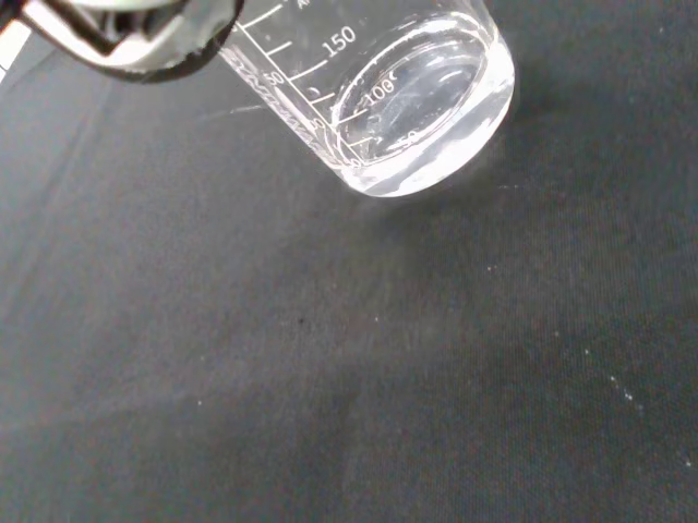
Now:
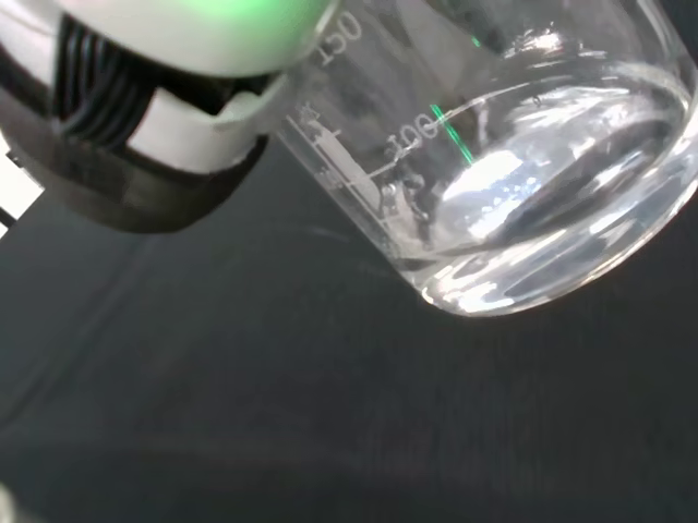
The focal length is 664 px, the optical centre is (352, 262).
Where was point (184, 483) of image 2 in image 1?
[141, 445]
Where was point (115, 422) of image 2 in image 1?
[46, 400]
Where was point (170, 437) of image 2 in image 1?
[114, 397]
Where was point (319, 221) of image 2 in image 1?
[242, 101]
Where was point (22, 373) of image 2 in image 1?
out of view
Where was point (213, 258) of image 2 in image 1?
[127, 185]
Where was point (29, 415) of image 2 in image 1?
out of view
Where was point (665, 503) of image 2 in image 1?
out of view
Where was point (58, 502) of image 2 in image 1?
out of view
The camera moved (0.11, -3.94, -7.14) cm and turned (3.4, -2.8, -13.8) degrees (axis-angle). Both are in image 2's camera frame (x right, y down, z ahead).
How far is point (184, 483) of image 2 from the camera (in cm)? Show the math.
In image 1: (141, 445)
Lens distortion: small
With the camera's turn undone = (141, 445) rotated by (-3.4, 2.8, 13.8) degrees = (131, 432)
Shift in x = 131 − 184 = -53 px
Pixels from centre = 131 − 352 = -221 px
Depth = (focal length × move right − pixels from centre × move ahead) ÷ shift = (664 × 0.11 − (-221) × (-7.14)) ÷ (-53) = (73.04 − 1577.94) ÷ (-53) = -1504.9 ÷ (-53) = 28.4 cm
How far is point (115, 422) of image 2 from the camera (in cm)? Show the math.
In image 1: (46, 400)
Lens distortion: small
With the camera's turn undone = (46, 400) rotated by (-3.4, 2.8, 13.8) degrees = (53, 365)
Shift in x = 53 − 115 = -62 px
Pixels from centre = 53 − 352 = -299 px
Depth = (focal length × move right − pixels from centre × move ahead) ÷ shift = (664 × 0.11 − (-299) × (-7.14)) ÷ (-62) = (73.04 − 2134.86) ÷ (-62) = -2061.82 ÷ (-62) = 33.3 cm
